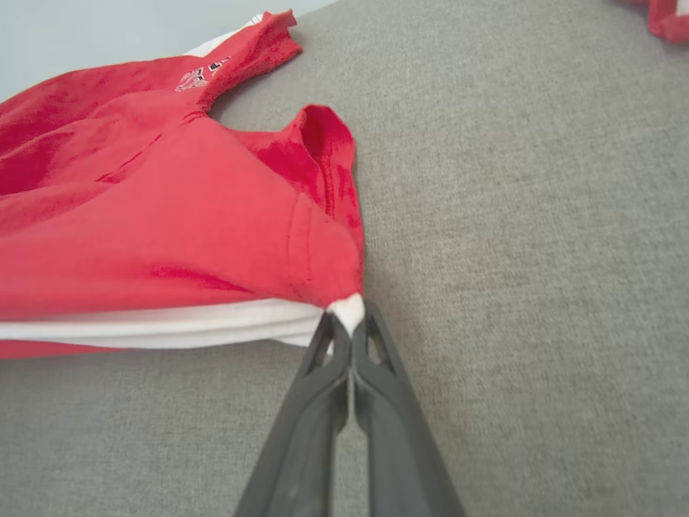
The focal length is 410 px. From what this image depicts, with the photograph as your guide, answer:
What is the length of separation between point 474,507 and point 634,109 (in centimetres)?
15.8

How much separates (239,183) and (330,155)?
0.170 feet

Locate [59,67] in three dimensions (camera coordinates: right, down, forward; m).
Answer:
(-0.420, -0.281, 0.631)

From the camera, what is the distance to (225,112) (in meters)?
0.278

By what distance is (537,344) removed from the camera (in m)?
0.117

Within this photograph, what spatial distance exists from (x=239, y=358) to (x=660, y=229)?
0.498 feet

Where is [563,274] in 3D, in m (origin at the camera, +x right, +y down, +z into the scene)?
(0.071, 0.005, 0.126)

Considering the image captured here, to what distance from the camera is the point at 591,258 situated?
0.126 m

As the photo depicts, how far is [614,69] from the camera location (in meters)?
0.172

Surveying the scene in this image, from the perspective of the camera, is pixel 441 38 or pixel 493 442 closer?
pixel 493 442

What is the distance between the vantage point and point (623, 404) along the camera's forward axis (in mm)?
100

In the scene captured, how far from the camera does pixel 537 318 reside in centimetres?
12.1

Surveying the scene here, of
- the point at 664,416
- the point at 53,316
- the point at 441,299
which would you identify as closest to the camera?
the point at 664,416

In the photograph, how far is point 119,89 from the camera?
33.8cm

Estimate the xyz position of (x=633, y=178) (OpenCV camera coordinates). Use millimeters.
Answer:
(101, -28, 138)

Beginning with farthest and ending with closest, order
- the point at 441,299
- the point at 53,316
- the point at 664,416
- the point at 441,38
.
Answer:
the point at 441,38 → the point at 53,316 → the point at 441,299 → the point at 664,416

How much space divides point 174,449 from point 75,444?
54 millimetres

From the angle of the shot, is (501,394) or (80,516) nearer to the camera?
(501,394)

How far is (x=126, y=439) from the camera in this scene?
0.154m

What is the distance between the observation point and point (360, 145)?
7.89 inches

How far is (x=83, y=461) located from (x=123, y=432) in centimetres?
2.1

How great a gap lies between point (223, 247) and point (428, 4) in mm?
231

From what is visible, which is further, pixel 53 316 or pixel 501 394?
pixel 53 316
